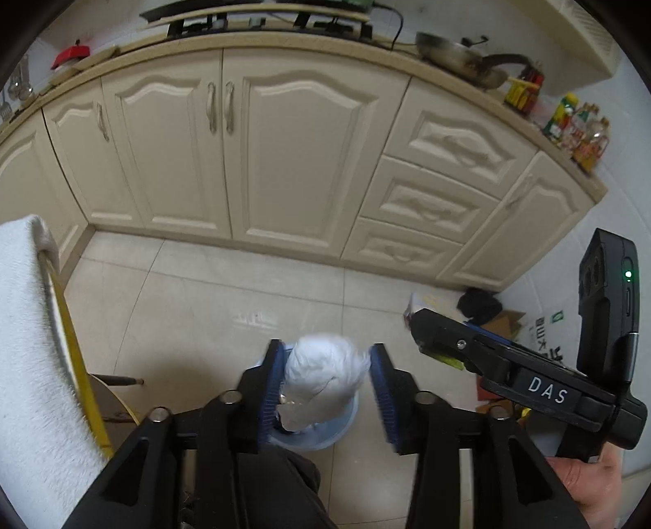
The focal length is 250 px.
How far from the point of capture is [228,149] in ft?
1.869

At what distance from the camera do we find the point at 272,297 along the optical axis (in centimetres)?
91.4

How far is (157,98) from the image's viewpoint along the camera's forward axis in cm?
42.8

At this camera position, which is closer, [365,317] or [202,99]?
[202,99]

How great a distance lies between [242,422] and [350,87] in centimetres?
53.0

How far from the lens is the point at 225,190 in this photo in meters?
0.688

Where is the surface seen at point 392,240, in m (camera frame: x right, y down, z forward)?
(0.205, -0.074, 0.792)

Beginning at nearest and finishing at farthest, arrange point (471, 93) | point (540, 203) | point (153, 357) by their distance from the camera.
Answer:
point (471, 93), point (540, 203), point (153, 357)

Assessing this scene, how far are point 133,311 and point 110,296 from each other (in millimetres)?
147

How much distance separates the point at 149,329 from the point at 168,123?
678 millimetres

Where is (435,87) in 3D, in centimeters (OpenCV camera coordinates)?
(20.7, -34.0, 38.5)

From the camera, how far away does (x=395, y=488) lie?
23.17 inches

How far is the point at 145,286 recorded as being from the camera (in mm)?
837

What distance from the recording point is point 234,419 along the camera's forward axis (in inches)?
2.53

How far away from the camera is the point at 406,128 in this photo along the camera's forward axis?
479 millimetres

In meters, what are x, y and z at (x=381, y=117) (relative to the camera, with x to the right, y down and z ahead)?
(0.113, -0.301, 0.467)

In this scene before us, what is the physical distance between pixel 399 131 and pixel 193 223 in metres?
0.707

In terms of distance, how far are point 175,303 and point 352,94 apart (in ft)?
2.803

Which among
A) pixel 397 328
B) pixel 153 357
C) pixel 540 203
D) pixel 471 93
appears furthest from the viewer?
pixel 397 328

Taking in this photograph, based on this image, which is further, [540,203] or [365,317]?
[365,317]

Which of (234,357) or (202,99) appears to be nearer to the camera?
(202,99)

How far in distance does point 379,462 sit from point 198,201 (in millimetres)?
995

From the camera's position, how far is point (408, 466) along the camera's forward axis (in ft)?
2.084
